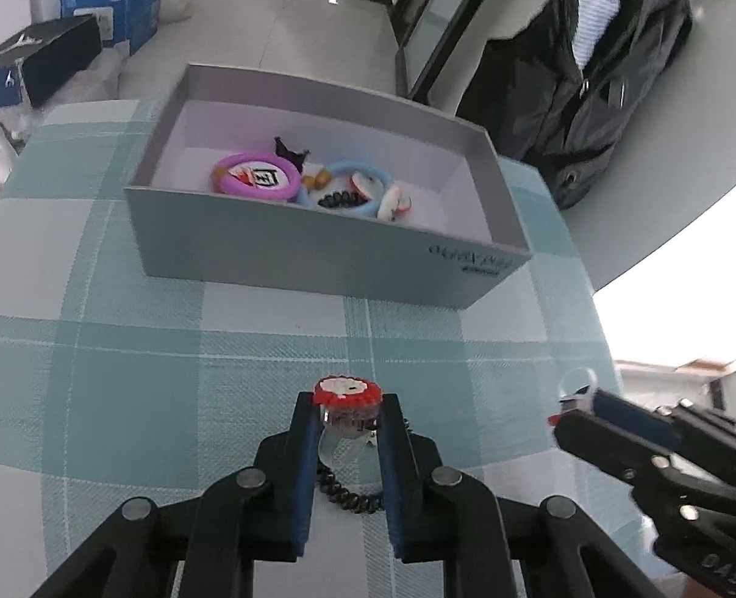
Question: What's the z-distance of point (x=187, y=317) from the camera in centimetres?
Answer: 16.0 cm

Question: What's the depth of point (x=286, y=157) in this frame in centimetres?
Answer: 20.8 cm

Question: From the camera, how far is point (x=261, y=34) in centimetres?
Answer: 112.2 cm

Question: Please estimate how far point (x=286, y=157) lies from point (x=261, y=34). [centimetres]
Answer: 133.9 cm

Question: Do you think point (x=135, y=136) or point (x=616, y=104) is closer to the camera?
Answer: point (x=135, y=136)

